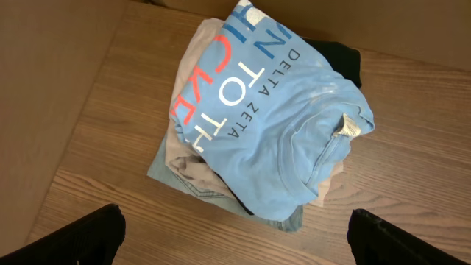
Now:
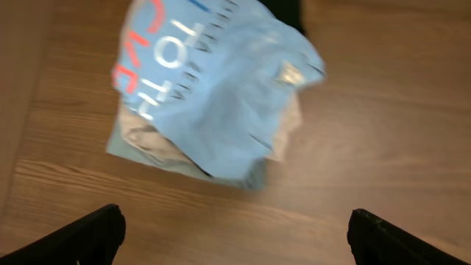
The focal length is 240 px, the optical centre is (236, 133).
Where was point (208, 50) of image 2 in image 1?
[269, 94]
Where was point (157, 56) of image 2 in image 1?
[220, 94]
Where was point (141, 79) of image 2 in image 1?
[200, 114]
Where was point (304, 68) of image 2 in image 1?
[357, 120]
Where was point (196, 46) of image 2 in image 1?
[258, 89]
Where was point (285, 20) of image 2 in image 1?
[342, 74]
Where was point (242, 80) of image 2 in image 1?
[300, 127]
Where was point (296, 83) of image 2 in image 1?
[351, 134]
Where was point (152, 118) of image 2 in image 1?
[203, 151]
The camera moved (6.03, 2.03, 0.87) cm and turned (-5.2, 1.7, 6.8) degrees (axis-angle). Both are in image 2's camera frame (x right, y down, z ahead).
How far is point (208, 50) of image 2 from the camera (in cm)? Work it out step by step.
Match in image 1: (269, 94)
Lens distortion: small
With the camera's turn undone = (269, 94) rotated by (5.2, -1.7, -6.8) degrees = (256, 68)
Parallax in x = 256 - 208 = 48 px
Pixels from centre = 256 - 236 = 20 px
Depth = (focal length · move right - pixels from centre · move ahead) / parallax = (240 · 6.03 - 20 · 0.87) / 48 = (1447.2 - 17.4) / 48 = 1429.8 / 48 = 29.8 cm
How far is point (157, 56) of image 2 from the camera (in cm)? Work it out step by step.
Match in image 1: (220, 94)
Lens distortion: small
With the camera's turn undone = (220, 94) rotated by (5.2, -1.7, -6.8) degrees = (207, 74)
Parallax in x = 207 - 157 = 50 px
Pixels from centre = 207 - 236 = -29 px
Depth = (focal length · move right - pixels from centre · move ahead) / parallax = (240 · 6.03 - (-29) · 0.87) / 50 = (1447.2 - (-25.23)) / 50 = 1472.43 / 50 = 29.4 cm
